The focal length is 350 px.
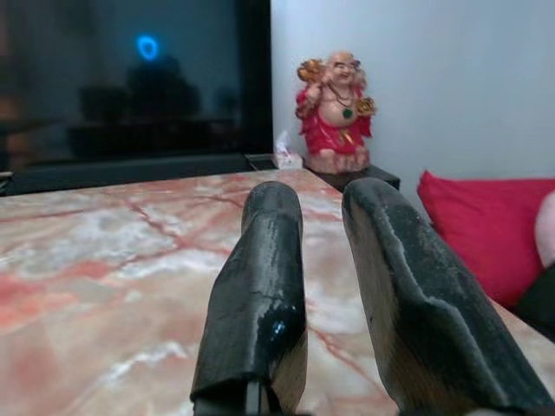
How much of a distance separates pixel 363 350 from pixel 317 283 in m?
0.099

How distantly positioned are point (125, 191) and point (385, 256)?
0.710m

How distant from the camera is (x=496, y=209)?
826 mm

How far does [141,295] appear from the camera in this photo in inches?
14.28

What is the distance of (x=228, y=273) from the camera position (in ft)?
0.220

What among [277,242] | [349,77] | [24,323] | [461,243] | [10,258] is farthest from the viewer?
[349,77]

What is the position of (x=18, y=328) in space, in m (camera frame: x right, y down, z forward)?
(-0.241, 0.112, 0.318)

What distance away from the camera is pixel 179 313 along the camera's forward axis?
0.334m

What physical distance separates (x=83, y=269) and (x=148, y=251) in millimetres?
76

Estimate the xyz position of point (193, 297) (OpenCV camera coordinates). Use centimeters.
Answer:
(-8.9, 9.3, 35.6)

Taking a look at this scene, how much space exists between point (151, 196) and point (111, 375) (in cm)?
43.1

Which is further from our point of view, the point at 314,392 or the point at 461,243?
the point at 461,243

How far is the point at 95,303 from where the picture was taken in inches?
13.80

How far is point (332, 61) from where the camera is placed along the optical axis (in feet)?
4.217

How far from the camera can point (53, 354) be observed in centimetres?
28.8

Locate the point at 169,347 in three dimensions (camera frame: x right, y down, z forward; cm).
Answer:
(-9.4, 11.9, 29.2)

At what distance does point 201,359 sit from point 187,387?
223 millimetres

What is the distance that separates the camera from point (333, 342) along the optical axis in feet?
0.971

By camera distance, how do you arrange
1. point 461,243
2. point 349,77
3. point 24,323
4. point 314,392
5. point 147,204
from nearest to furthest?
point 314,392 < point 24,323 < point 147,204 < point 461,243 < point 349,77

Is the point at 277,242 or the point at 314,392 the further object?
the point at 314,392

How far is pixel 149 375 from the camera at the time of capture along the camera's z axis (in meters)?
0.266

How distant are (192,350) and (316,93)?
112.9 cm

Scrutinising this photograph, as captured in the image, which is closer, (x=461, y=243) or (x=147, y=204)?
(x=147, y=204)
